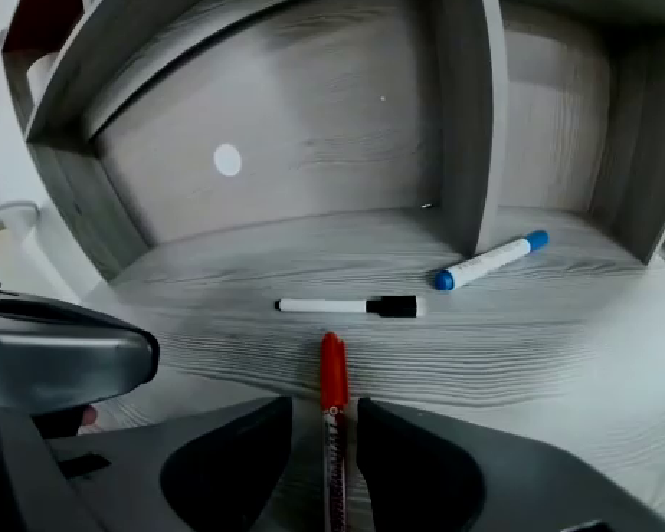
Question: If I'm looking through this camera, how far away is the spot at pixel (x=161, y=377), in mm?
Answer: 132 mm

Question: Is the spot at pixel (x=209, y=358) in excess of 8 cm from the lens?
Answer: Yes

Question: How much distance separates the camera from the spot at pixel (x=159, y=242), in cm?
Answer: 41.4 cm

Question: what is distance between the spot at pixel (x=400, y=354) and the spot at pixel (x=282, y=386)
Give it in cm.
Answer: 7.4 cm

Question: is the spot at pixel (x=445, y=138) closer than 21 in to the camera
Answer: Yes

